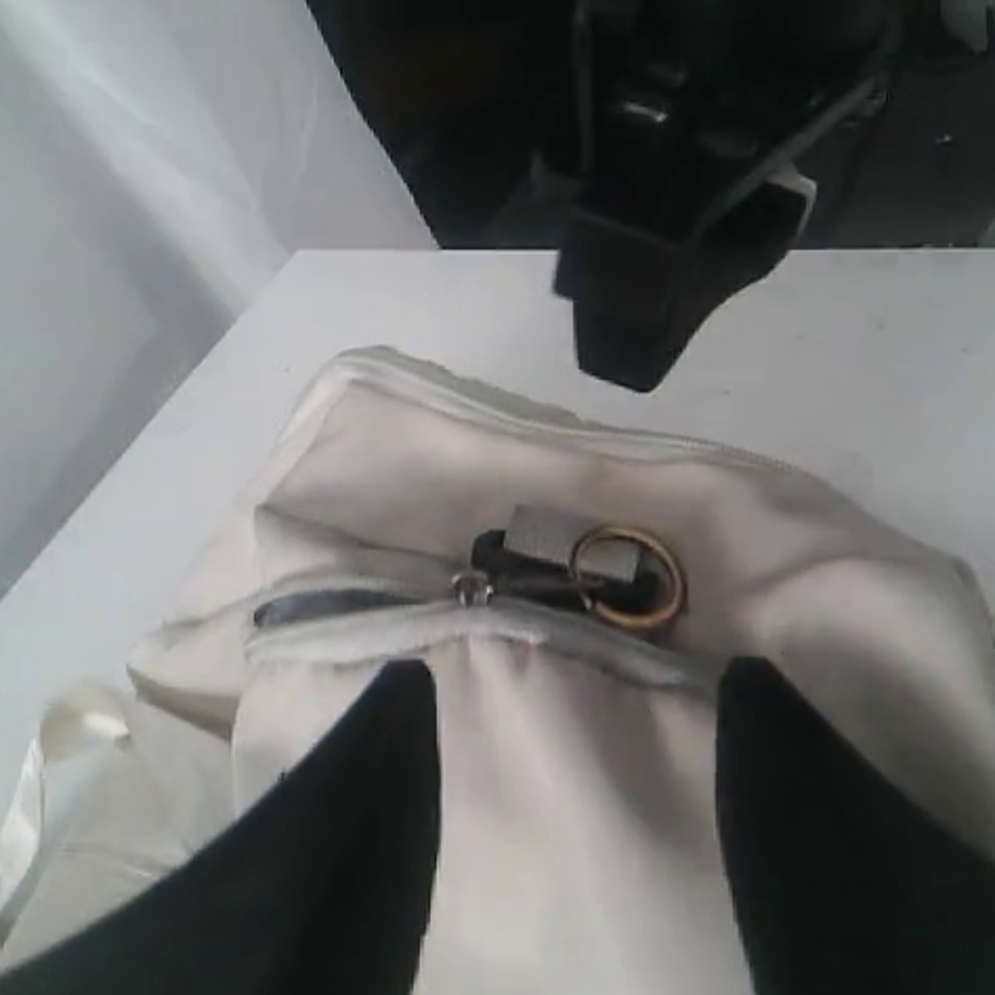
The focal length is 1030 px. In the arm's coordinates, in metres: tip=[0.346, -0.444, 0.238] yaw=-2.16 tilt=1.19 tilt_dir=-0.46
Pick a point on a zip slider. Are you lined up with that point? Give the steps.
Zip slider: pixel (469, 595)
Where the gripper would land if it went straight down: below the image
Error right in the image ~ -0.042 m
Error up in the image ~ 0.077 m
Image right, in the arm's axes = (cos(yaw), sin(yaw)) = (cos(-2.16), sin(-2.16)) = (-0.556, -0.831)
Image up, in the arm's axes = (-sin(yaw), cos(yaw)) = (0.831, -0.556)
Move = error right * image right + error up * image up = -0.042 * (-0.556, -0.831) + 0.077 * (0.831, -0.556) = (0.087, -0.008) m
Goal = tip + move = (0.346, -0.444) + (0.087, -0.008) = (0.433, -0.452) m
Length of the move = sqrt(0.087**2 + (-0.008)**2) = 0.087 m
Lined up (within 0.02 m)? 0.087 >= 0.02, so no
